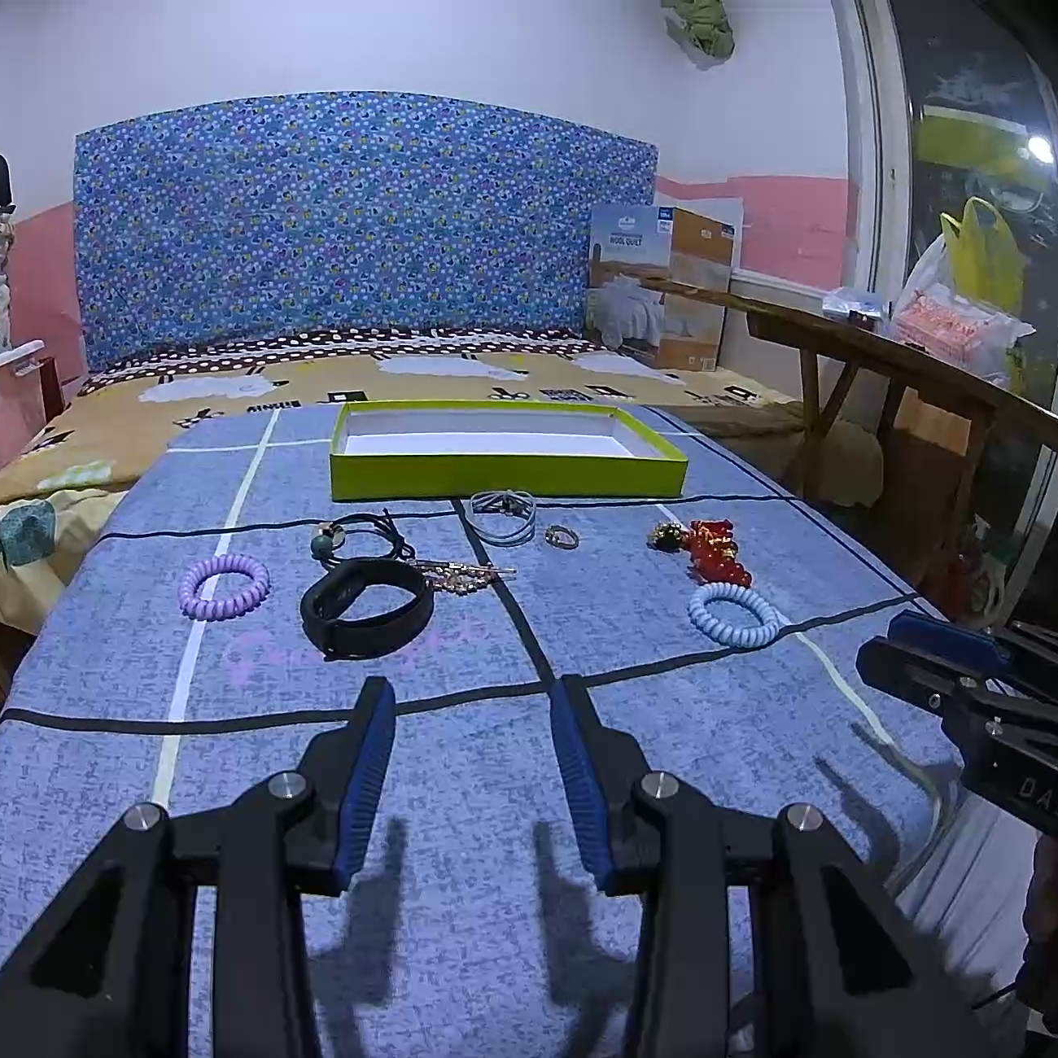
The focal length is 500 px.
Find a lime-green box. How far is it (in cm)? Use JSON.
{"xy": [452, 431], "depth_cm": 48.1}
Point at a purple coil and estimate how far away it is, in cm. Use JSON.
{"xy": [240, 604], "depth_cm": 23.4}
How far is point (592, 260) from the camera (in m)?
1.461
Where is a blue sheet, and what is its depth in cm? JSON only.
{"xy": [470, 938], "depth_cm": 11.4}
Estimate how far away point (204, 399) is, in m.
0.840
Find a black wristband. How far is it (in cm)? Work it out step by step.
Position in the image: (371, 637)
Edge pixels: (300, 610), (433, 606)
Size in pixels = √((433 - 300)² + (610 - 606)²) = 133 px
Real size ≈ 6.2 cm
Depth = focal length · real size / size in pixels = 500 · 6.2 / 133 = 23.3 cm
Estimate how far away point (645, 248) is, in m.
1.226
